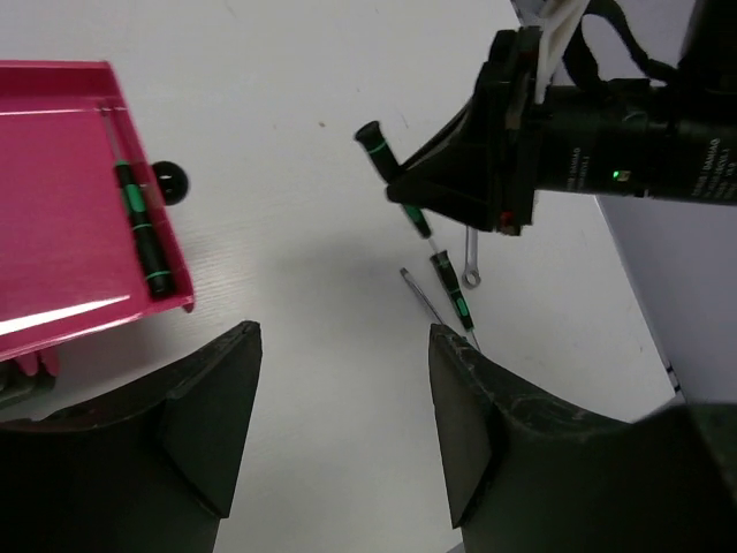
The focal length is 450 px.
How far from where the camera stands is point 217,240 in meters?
0.44

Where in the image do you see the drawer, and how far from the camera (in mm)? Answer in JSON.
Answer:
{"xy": [62, 174], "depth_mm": 288}

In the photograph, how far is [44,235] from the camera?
274 mm

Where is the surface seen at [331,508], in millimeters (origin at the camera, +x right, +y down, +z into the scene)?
(-27, 216, 427)

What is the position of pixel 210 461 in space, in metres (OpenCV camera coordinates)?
(-0.034, 0.040, 0.101)

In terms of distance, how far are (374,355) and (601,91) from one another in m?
0.33

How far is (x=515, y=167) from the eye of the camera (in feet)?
0.79

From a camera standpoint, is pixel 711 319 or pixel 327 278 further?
pixel 711 319

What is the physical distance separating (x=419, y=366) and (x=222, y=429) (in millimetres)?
403

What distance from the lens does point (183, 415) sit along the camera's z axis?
0.281 ft

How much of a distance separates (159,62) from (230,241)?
0.650ft

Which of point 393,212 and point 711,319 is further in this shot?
point 711,319

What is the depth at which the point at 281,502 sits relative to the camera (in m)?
0.41

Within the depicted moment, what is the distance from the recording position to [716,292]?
610 millimetres

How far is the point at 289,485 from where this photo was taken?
417 millimetres

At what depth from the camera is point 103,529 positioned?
6.5 cm

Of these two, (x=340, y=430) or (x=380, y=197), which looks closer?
(x=340, y=430)

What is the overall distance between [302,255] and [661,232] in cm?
52.9
